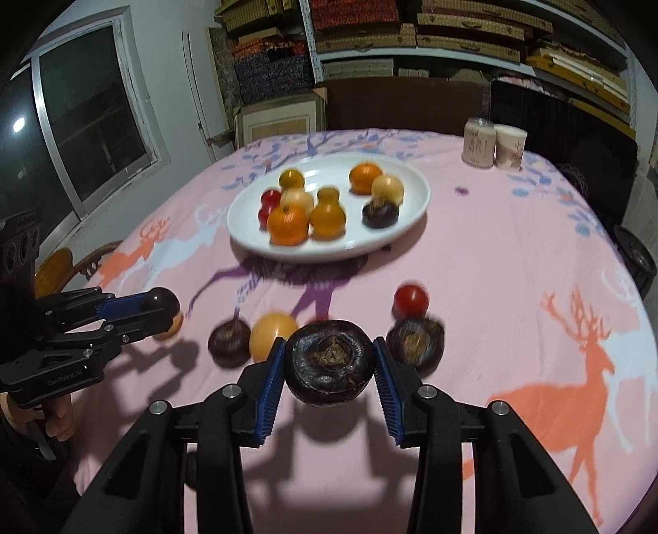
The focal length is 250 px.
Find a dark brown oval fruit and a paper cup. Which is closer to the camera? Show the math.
Dark brown oval fruit: at (380, 214), depth: about 26.0 cm
Paper cup: at (510, 139), depth: about 32.8 cm
Depths: 26.0 < 32.8
Closer to the camera: dark brown oval fruit
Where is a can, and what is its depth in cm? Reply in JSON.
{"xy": [478, 130], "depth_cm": 34.3}
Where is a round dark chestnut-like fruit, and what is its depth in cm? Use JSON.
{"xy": [327, 356], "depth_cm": 10.6}
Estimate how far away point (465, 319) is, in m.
0.189
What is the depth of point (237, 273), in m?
0.269
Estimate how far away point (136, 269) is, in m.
0.310
